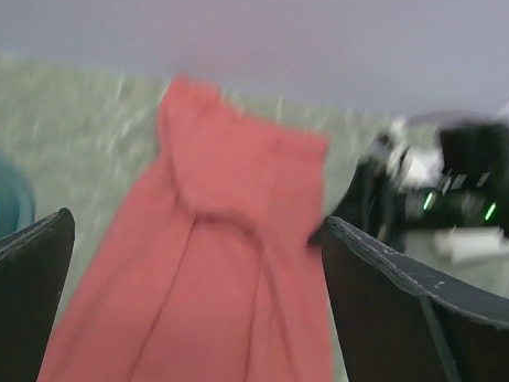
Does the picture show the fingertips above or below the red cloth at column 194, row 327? In the picture, the fingertips are above the red cloth at column 194, row 327.
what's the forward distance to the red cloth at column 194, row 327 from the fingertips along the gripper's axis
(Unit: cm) 8.6 cm along the approach axis.
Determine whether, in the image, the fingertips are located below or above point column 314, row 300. The fingertips appear above point column 314, row 300 in the image.
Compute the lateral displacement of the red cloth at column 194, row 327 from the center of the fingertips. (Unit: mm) 16 mm to the left, more or less.
